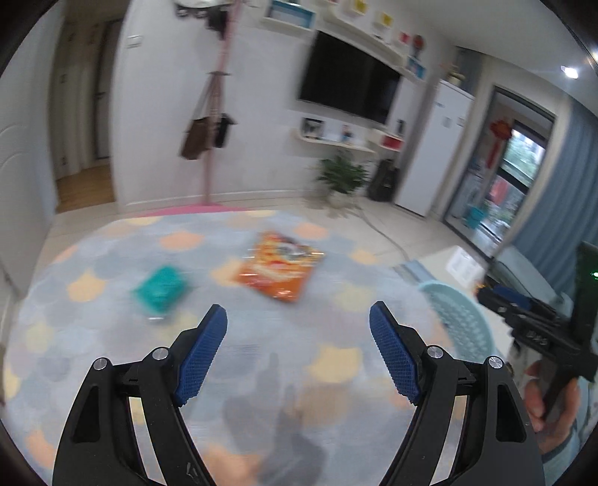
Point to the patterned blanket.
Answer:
(111, 354)

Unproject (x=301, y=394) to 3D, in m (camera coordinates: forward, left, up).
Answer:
(0.168, -0.002, -0.126)

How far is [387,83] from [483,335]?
2.182m

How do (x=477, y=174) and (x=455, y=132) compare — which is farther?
(x=477, y=174)

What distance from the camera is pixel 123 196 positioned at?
1.287m

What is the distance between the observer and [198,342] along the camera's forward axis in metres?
0.076

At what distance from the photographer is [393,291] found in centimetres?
28.8

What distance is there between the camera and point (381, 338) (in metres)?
0.093

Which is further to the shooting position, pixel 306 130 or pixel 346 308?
pixel 306 130

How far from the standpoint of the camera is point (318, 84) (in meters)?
1.419

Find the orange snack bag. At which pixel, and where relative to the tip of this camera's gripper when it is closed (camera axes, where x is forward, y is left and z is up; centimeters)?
(278, 267), offset (13.3, 2.3, 1.2)

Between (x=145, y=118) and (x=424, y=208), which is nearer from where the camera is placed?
(x=145, y=118)

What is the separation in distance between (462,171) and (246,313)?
3.087 m

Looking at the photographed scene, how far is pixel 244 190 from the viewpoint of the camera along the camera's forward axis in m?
1.799

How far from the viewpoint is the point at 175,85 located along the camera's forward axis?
1.017 m

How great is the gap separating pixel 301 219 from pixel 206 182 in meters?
1.260

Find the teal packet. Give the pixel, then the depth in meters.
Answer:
[161,289], 0.186 meters

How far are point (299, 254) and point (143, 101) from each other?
4.961 feet

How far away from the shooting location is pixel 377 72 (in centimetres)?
151.6

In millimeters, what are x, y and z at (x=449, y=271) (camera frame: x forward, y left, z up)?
(1011, -788, -125)
